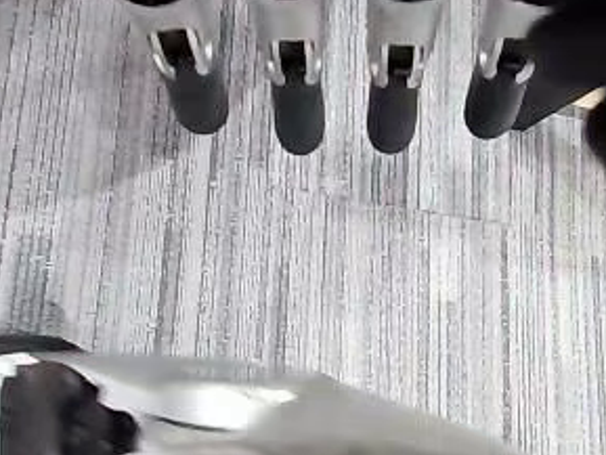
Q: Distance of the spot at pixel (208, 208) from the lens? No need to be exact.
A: 629 millimeters.
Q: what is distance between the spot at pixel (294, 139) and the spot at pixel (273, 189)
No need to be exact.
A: 467 millimeters.
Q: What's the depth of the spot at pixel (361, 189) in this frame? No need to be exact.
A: 676 millimeters.
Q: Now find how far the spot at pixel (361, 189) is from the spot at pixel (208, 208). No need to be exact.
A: 161 millimeters.
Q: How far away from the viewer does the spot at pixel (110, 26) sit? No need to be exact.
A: 656 millimeters.
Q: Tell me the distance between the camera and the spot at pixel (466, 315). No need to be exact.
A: 672 millimeters.
